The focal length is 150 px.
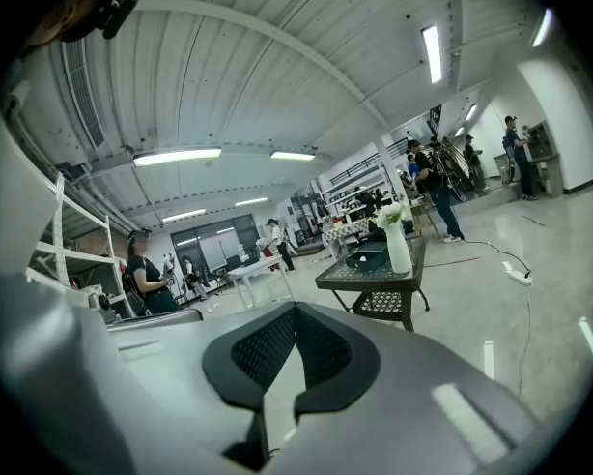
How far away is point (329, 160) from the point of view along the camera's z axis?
4.231 meters

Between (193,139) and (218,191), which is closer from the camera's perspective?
(193,139)

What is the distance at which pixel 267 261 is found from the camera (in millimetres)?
1886

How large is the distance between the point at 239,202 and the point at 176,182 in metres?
2.304

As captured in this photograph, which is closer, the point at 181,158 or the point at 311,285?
the point at 181,158

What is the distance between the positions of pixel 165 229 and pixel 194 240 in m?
1.163

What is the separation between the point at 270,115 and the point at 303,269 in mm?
3456

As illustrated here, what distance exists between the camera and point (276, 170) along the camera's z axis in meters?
4.045

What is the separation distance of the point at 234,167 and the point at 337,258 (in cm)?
319.1

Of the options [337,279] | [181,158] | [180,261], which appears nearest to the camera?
[337,279]

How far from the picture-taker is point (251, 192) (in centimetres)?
455.3

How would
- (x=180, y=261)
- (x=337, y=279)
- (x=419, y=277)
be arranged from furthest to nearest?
(x=180, y=261) → (x=337, y=279) → (x=419, y=277)

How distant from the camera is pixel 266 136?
2.427m

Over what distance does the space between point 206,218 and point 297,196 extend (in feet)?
12.615

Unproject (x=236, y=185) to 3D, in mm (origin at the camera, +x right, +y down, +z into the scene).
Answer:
(-1773, -1523, 3977)

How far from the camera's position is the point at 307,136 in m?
2.847

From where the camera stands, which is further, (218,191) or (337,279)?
(218,191)

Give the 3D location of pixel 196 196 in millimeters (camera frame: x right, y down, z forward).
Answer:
(-2756, -1105, 3506)

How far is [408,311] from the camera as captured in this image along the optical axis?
61.7 cm

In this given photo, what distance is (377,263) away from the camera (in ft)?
2.500

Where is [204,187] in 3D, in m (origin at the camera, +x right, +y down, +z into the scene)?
(-2.377, -1.282, 3.298)

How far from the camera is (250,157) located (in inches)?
114.40

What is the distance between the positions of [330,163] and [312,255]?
3266 mm
